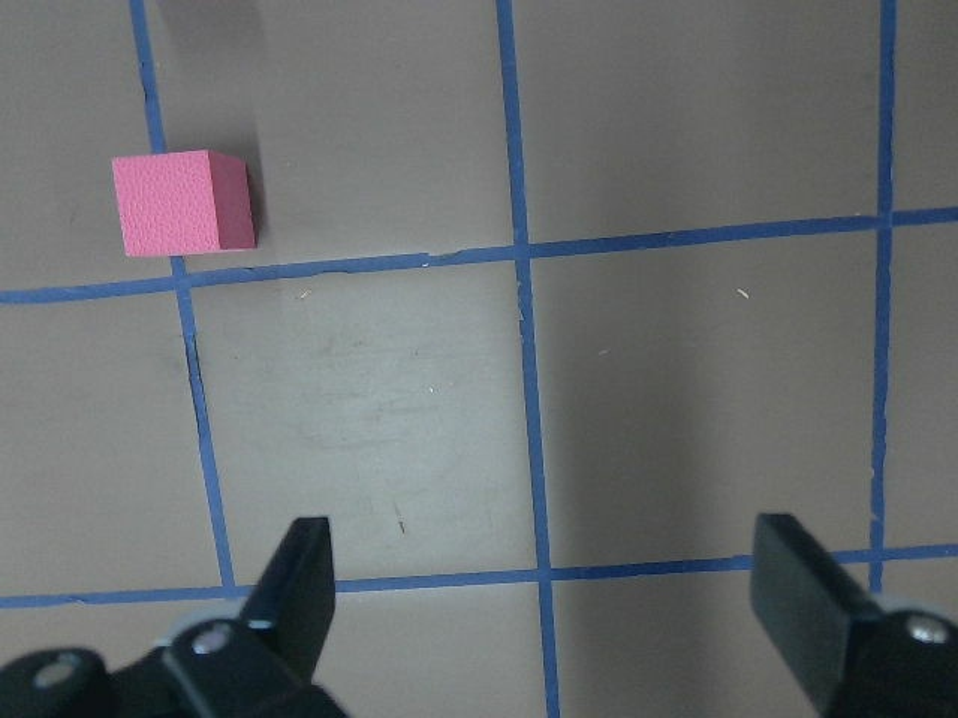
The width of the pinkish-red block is 3.1 inches.
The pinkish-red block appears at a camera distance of 16.7 inches.
